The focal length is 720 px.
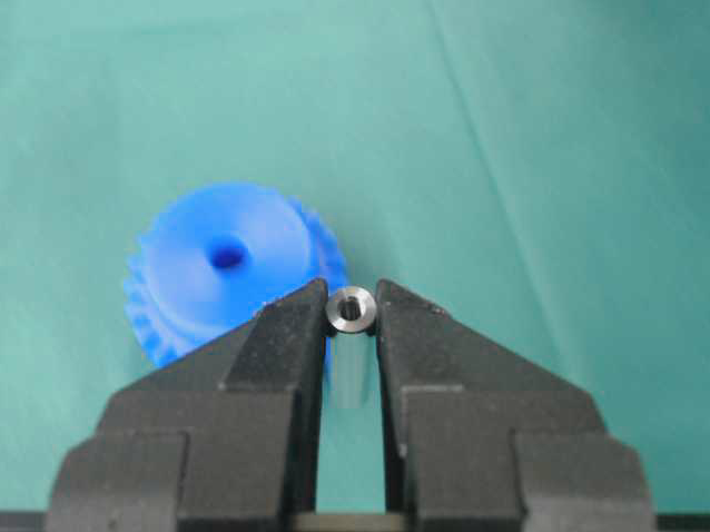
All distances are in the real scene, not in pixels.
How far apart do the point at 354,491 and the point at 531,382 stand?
0.16 metres

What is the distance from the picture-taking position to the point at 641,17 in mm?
368

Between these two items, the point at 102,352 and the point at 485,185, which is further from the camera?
the point at 485,185

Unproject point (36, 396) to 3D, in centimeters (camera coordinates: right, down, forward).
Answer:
(-11.8, 4.9, 26.7)

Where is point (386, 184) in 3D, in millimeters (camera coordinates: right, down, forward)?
(14, -36, 316)

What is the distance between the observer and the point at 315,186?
1.036ft

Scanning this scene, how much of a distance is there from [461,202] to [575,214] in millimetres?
48

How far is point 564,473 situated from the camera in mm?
80

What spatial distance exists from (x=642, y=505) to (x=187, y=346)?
0.604ft

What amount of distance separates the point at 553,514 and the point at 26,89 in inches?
13.44

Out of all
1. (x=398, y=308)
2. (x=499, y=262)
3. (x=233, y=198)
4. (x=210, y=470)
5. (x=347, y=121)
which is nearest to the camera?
(x=210, y=470)

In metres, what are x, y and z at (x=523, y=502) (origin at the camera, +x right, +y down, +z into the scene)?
(0.018, 0.026, 0.078)

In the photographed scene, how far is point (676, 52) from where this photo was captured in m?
0.35

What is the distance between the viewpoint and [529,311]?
11.16 inches

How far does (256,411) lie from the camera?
0.09m

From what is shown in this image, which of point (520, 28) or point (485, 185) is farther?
point (520, 28)

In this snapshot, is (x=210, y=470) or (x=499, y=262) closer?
(x=210, y=470)

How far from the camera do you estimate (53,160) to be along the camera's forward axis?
324 millimetres

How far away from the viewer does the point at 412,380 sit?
10.4 cm

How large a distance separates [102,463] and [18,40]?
1.134 ft

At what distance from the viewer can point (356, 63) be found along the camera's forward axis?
0.35m

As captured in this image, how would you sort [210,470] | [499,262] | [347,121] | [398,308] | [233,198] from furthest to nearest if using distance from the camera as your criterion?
[347,121], [499,262], [233,198], [398,308], [210,470]
